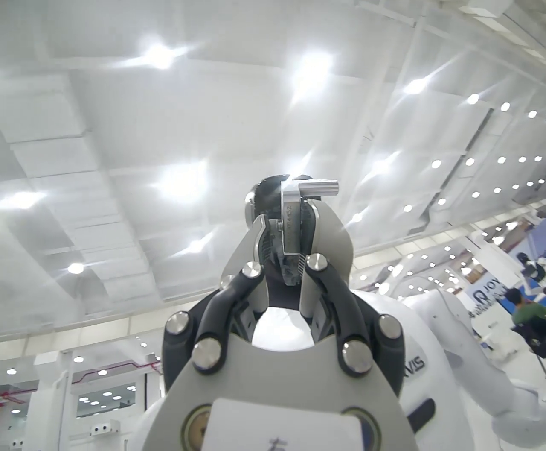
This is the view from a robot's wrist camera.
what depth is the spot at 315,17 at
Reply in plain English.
Somewhere near 2.84 m.
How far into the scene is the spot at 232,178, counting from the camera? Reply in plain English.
Depth: 3.99 m.
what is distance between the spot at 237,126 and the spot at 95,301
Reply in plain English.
Estimated: 5.21 m.
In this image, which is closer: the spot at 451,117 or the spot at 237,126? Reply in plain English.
Looks like the spot at 237,126.
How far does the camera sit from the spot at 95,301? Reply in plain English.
The camera is 4.48 m from the spot at 95,301.
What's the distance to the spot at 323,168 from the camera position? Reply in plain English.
Roughly 4.26 m from the viewpoint.
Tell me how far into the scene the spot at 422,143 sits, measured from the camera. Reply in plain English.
It's roughly 4.44 m from the lens.
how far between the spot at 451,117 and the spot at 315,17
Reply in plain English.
Roughly 3.47 m.
